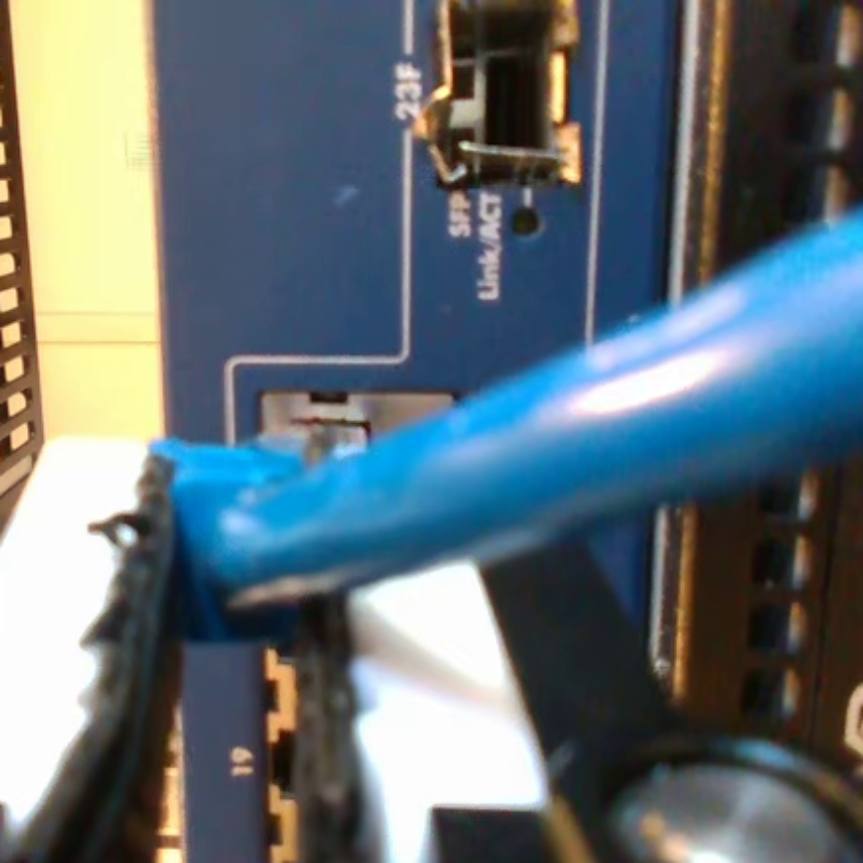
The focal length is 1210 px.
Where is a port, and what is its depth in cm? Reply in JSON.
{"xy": [520, 139], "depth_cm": 11.4}
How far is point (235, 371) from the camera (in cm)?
12.3
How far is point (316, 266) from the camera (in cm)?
12.0
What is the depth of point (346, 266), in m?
0.119
